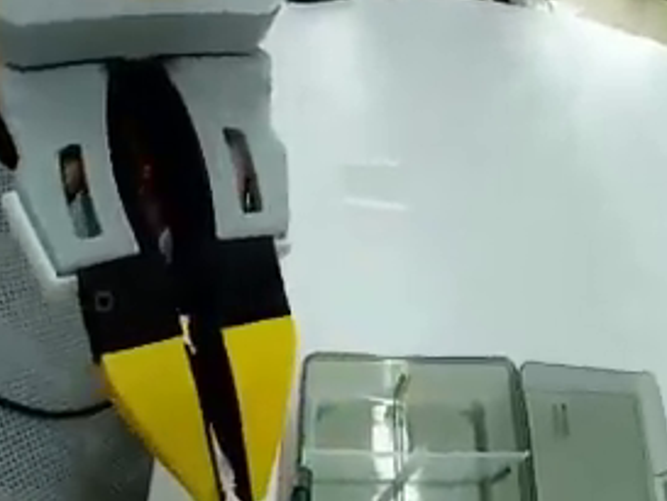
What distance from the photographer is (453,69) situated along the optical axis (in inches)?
21.67

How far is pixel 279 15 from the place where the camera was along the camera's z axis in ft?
2.043

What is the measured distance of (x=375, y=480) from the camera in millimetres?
260

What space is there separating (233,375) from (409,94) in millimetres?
443

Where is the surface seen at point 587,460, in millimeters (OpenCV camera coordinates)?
(154, 112, 256)

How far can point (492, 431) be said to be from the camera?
10.79 inches

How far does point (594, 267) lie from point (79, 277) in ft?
1.245

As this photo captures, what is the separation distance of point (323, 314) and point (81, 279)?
9.04 inches

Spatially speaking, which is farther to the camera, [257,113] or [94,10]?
[257,113]

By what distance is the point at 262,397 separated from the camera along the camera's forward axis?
0.122m

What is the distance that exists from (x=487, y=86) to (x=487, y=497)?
424 millimetres

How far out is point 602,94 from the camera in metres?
0.563

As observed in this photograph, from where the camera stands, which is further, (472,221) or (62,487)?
(472,221)

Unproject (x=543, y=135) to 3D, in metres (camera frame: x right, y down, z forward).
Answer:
(0.216, -0.118, 0.483)

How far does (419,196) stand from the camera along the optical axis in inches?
16.04

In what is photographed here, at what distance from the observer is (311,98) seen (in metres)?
0.490

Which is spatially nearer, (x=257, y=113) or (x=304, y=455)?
(x=257, y=113)

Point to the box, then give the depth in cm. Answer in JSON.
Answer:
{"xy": [404, 458], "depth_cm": 26.7}
